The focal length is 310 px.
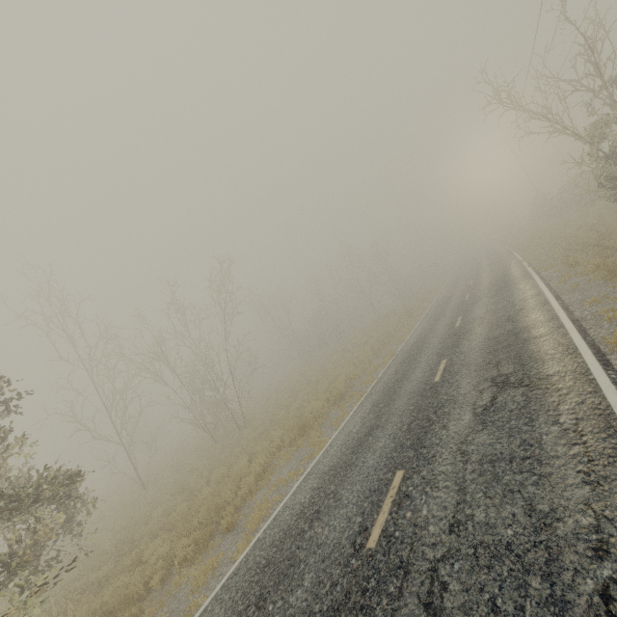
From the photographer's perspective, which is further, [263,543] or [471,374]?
[471,374]

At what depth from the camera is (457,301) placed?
2058cm

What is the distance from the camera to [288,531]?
6.56 m

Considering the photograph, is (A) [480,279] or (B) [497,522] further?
(A) [480,279]

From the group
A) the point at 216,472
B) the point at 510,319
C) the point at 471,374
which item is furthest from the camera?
the point at 216,472

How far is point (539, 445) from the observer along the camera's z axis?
4875 mm

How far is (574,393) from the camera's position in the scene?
5621 millimetres

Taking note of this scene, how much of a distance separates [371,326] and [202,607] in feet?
108

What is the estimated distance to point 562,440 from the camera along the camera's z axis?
15.6 feet

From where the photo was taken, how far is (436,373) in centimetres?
1021

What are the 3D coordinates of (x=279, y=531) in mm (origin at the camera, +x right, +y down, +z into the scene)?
(-649, 4923, 6805)

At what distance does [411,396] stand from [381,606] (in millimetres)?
6291

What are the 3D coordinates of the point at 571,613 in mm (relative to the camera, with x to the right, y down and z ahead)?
(2388, 2774, 2805)

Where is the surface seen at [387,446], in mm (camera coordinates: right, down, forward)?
(1905, 3355, 7480)

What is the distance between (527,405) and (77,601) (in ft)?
45.9

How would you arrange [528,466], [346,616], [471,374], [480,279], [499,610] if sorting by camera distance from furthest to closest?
[480,279], [471,374], [528,466], [346,616], [499,610]

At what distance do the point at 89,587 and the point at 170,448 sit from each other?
27088 mm

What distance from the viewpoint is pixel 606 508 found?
11.5ft

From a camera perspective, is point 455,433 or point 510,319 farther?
point 510,319

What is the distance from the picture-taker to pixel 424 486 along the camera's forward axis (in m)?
5.40
